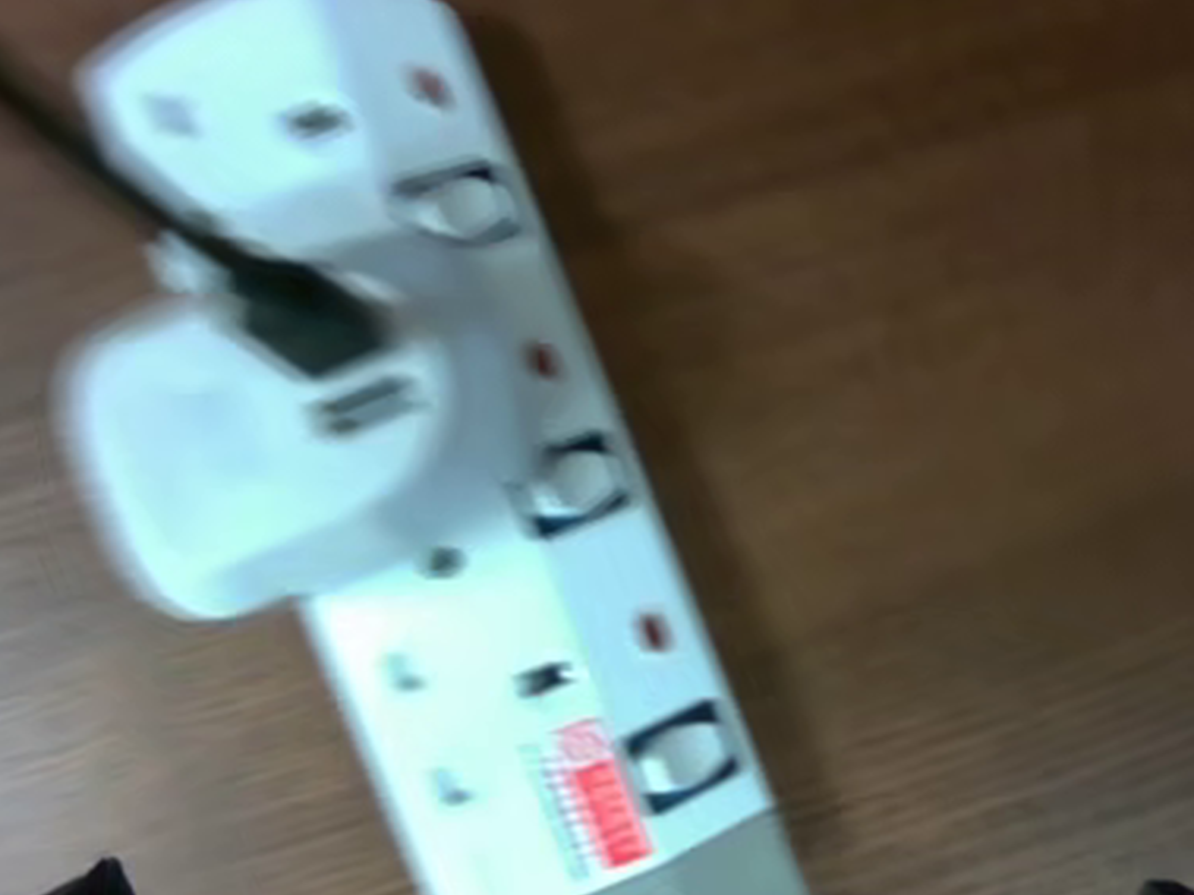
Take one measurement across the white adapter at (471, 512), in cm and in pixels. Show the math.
Actual size ≈ 7.9 cm
Edges: (212, 617), (632, 448)
Size in pixels = √((632 - 212)² + (617 - 448)²) = 453 px
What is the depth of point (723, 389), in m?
0.208
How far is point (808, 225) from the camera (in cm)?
20.8
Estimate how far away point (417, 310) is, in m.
0.152
